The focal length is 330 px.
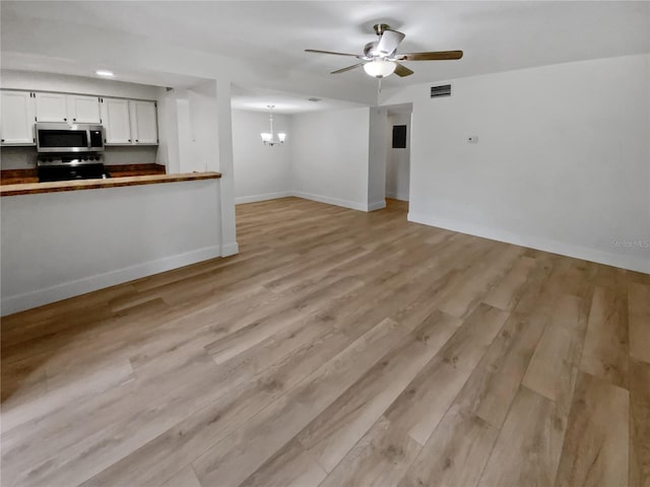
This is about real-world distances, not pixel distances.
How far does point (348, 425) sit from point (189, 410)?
887 mm

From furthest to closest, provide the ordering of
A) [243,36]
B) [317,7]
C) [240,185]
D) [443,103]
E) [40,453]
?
[240,185], [443,103], [243,36], [317,7], [40,453]

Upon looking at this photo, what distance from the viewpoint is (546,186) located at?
4625mm

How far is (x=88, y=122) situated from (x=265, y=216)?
345cm

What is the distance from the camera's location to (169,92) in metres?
5.36

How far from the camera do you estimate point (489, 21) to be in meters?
2.99

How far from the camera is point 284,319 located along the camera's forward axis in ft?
9.22

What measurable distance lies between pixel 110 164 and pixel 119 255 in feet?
12.4

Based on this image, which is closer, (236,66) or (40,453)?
(40,453)

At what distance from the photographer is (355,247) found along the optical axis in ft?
15.7

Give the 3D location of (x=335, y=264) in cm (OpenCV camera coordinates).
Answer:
(13, 26, 411)

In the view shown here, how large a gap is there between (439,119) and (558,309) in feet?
12.4

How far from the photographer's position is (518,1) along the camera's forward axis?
102 inches

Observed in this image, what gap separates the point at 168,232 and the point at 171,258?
0.31 meters

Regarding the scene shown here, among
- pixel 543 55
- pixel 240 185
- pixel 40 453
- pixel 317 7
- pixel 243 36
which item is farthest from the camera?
pixel 240 185

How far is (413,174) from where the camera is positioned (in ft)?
20.3

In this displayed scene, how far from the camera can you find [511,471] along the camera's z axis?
1501mm

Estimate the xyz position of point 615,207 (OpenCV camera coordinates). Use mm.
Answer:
(3628, -450, 4121)

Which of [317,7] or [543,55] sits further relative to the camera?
[543,55]

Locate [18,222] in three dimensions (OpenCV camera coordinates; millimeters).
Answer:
(-2649, -180, 2859)

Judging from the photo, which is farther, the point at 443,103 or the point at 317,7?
the point at 443,103

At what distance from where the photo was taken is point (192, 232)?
4078 mm

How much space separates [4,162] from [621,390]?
8105 mm
